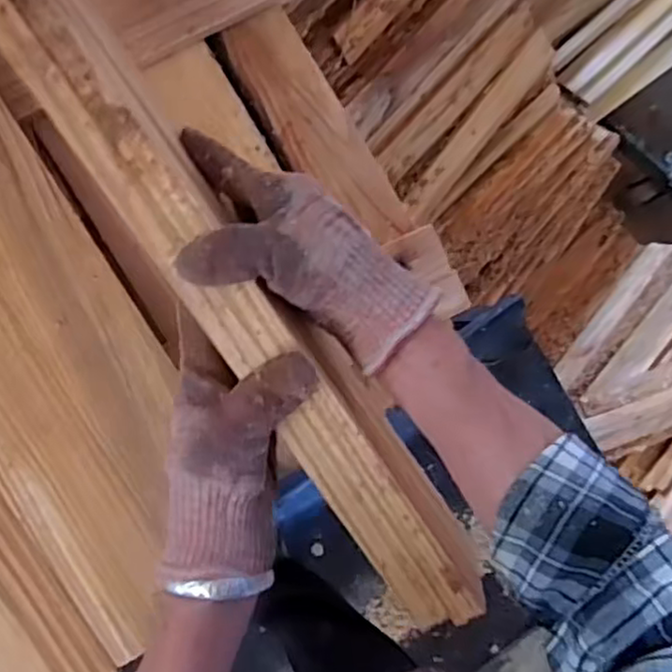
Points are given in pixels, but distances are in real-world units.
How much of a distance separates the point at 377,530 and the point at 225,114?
1.073 feet

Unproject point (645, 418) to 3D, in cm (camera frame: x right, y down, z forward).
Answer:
(66.5, 17.6, 159.8)

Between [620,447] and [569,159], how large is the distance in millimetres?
643

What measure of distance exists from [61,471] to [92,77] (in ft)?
0.88

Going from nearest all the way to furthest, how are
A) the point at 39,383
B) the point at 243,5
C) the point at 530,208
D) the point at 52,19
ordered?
1. the point at 52,19
2. the point at 39,383
3. the point at 243,5
4. the point at 530,208

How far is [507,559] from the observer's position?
1.169 feet

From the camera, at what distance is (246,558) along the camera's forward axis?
366mm

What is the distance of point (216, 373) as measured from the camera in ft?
1.26

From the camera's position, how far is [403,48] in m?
1.30

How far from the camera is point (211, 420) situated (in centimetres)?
36.4

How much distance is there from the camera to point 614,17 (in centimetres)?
183.4

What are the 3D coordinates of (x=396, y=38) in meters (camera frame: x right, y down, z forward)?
(0.111, -0.560, 1.292)

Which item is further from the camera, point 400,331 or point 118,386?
point 118,386

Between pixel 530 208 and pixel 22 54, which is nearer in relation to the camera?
pixel 22 54

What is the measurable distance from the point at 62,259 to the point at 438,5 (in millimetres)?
1113

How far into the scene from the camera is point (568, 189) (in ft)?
5.32

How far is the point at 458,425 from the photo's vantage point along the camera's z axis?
1.194ft

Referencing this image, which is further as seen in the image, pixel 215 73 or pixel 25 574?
pixel 215 73

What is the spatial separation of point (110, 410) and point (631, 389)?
4.641 feet

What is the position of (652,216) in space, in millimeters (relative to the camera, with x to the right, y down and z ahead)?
(905, -349, 2095)

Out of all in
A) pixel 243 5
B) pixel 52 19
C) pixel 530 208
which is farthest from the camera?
pixel 530 208

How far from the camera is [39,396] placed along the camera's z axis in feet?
1.50

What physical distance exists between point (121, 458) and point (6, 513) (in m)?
0.09
